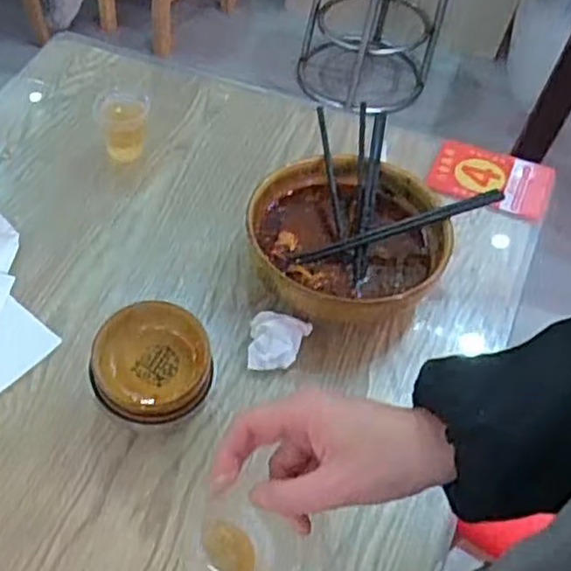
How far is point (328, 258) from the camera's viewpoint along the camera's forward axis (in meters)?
0.737

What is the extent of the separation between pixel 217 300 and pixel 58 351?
17.8 cm

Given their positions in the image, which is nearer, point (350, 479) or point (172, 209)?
point (350, 479)

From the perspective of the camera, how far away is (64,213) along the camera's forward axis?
2.623 feet

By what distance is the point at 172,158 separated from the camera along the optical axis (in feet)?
2.785

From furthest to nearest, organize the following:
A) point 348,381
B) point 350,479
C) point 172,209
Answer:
point 172,209
point 348,381
point 350,479

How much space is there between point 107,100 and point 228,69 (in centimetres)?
166.6

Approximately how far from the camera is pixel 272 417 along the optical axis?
0.408 meters

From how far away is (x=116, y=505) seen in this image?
0.585m

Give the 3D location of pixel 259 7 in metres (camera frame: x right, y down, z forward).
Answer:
(-0.104, -0.905, 2.313)

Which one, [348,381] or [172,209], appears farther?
[172,209]

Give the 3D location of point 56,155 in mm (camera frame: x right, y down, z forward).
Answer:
(-296, -168, 855)

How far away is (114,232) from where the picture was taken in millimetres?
783

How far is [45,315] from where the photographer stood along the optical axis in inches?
27.30

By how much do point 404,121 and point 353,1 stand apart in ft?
1.297

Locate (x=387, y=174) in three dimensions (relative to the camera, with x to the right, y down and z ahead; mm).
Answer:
(100, -118, 784)

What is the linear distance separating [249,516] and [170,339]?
21.8cm

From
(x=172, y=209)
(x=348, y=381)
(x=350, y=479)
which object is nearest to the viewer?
(x=350, y=479)

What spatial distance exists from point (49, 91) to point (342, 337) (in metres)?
0.520

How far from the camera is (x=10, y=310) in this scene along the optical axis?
685 mm

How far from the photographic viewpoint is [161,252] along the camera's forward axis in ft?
2.532

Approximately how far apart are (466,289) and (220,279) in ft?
0.846
